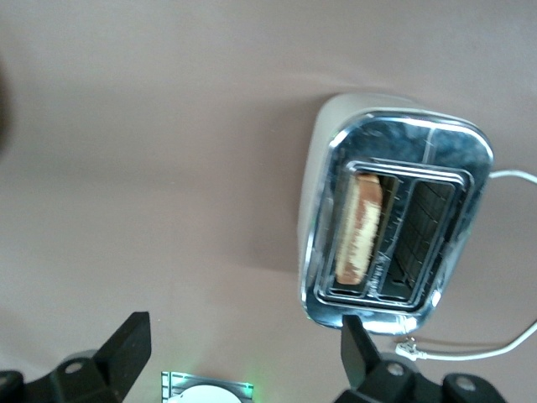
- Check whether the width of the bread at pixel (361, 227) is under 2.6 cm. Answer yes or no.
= No
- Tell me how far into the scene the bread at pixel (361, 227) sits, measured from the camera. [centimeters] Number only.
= 29.1
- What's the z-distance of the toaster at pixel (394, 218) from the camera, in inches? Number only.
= 12.2
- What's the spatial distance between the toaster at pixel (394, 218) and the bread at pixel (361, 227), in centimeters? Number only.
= 4.4
